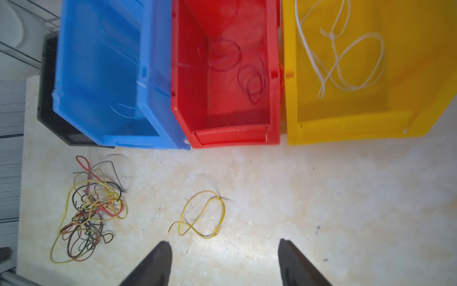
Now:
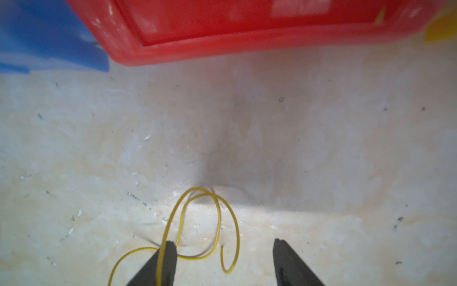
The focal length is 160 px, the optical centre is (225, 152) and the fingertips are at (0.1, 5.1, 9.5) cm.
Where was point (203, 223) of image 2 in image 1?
[215, 217]
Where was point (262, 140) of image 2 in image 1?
[243, 178]
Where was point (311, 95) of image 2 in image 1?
[263, 160]
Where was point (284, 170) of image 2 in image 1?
[253, 192]
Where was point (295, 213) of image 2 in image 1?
[260, 217]
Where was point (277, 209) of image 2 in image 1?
[251, 214]
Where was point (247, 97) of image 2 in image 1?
[237, 159]
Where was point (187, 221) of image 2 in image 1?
[207, 214]
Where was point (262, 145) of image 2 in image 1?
[243, 180]
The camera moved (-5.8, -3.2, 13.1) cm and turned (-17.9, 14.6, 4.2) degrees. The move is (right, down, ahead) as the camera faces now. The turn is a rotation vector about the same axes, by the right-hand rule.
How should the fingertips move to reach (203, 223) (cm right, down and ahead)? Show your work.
In image 1: (215, 217)
Lens distortion: small
With the camera's turn undone = (215, 217) rotated by (17.9, -14.6, -4.2) degrees = (178, 167)
Parallax in y = 167 - 223 = -56 px
Pixels from centre = 167 - 152 = 15 px
Depth = (focal length × move down - pixels from centre × move ahead) / parallax = (160 × (-3.2) - 15 × 13.1) / (-56) = (-512 - 196.5) / (-56) = -708.5 / (-56) = 12.7 cm
Right of the camera ≈ -1.7 cm
Down from the camera ≈ 5.2 cm
Offset = (right, down, depth) - fingertips = (-1.7, 5.2, 12.7) - (0.1, 5.1, 9.5) = (-1.8, 0.1, 3.2) cm
If I closed now, would that point be between the fingertips? no
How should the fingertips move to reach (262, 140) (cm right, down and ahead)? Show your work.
In image 1: (243, 178)
Lens distortion: small
With the camera's turn undone = (243, 178) rotated by (17.9, -14.6, -4.2) degrees = (202, 127)
Parallax in x = 202 - 262 = -60 px
Pixels from centre = 202 - 225 = -23 px
Depth = (focal length × move right - pixels from centre × move ahead) / parallax = (160 × (-5.8) - (-23) × 13.1) / (-60) = (-928 - (-301.3)) / (-60) = -626.7 / (-60) = 10.4 cm
Right of the camera = (x - centre x) × depth / focal length = (262 - 225) × 10.4 / 160 = 2.4 cm
Down from the camera = (y - centre y) × depth / focal length = (140 - 152) × 10.4 / 160 = -0.8 cm
Offset = (right, down, depth) - fingertips = (2.4, -0.8, 10.4) - (0.1, 5.1, 9.5) = (2.3, -5.9, 0.9) cm
If I closed now, would that point be between the fingertips? no
